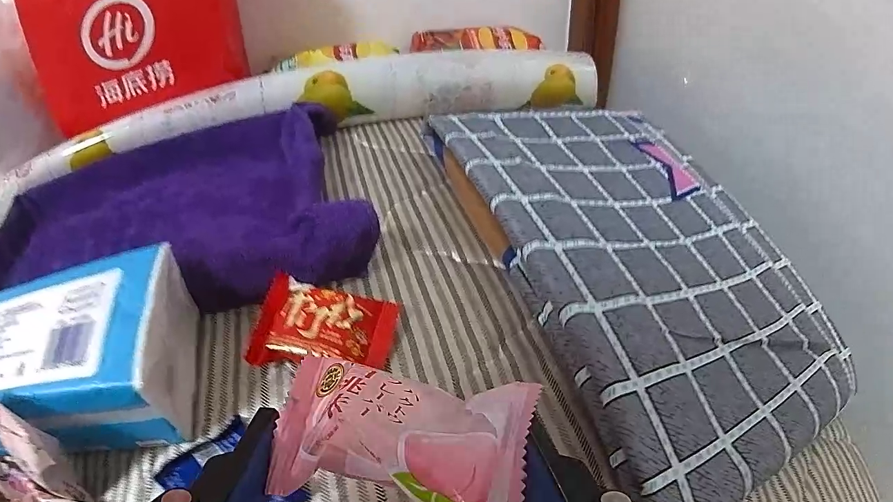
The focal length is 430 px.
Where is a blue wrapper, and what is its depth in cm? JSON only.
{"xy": [179, 475], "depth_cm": 16.0}
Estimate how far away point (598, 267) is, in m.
0.207
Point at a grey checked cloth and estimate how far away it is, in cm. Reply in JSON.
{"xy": [707, 366], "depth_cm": 17.2}
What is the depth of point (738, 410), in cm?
15.6
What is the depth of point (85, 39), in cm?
27.7
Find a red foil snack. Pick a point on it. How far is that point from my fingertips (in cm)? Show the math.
Where the fingertips would meet: pixel (400, 425), depth ≈ 12.9 cm
Red foil snack: pixel (305, 319), depth ≈ 20.8 cm
Forward = object depth - fingertip depth = 20.8 - 12.9 = 7.9 cm
Right of the fingertips ≈ -4.7 cm
Down from the fingertips ≈ -3.1 cm
Distance = √(forward² + right² + down²) = √(7.9² + (-4.7)² + (-3.1)²) = 9.7 cm
